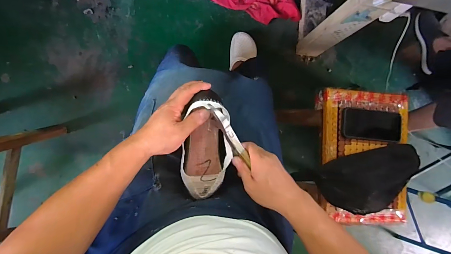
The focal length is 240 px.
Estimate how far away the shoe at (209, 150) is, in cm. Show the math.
Opposite edges: (207, 89), (206, 198)
Real size parallel to the image plane ≈ 19.6 cm
Size in the image = sqrt((207 - 206)^2 + (198 - 89)^2) = 109 px
Depth = focal length * real size / size in the image = 240 * 19.6 / 109 = 43.2 cm
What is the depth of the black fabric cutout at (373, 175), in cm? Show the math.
Opposite edges: (316, 186), (420, 160)
Real size parallel to the image plane ≈ 26.6 cm
Size in the image = sqrt((420 - 316)^2 + (186 - 160)^2) = 107 px
Depth = focal length * real size / size in the image = 240 * 26.6 / 107 = 59.7 cm
